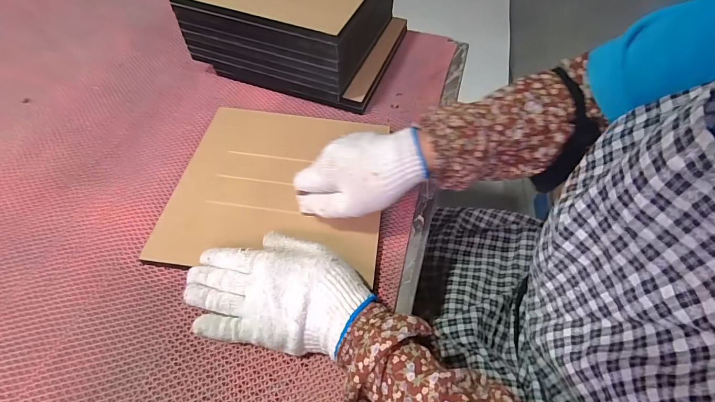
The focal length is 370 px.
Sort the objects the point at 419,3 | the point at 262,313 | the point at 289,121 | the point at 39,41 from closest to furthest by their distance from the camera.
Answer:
the point at 262,313, the point at 289,121, the point at 39,41, the point at 419,3

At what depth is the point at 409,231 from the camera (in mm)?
425

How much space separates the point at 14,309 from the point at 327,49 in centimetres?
43.1

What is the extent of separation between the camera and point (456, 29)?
1.96 metres

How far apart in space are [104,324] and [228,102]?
327 millimetres

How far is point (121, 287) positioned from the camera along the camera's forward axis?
14.68 inches

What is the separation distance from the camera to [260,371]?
1.092 ft

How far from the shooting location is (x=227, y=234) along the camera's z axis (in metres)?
0.40

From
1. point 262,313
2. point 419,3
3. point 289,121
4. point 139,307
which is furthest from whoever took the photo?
point 419,3

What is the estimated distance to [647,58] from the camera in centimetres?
30.4

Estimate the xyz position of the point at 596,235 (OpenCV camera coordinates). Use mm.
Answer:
(169, 24, 259)

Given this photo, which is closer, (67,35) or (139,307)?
(139,307)

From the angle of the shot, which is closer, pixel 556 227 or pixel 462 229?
pixel 556 227

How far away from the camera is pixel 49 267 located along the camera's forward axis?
1.252 ft

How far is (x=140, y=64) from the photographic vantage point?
575 millimetres

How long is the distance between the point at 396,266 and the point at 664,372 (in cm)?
23.4

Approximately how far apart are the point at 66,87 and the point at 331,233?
0.47 meters

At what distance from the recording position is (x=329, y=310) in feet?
1.04

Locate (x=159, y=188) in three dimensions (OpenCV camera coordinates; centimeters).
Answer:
(-24.4, -1.5, 45.0)

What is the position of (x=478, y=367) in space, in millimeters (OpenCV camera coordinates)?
(132, 182, 399)

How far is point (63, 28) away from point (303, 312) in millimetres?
657

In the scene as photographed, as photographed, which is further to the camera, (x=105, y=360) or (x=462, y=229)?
(x=462, y=229)

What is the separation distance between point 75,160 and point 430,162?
44.1cm
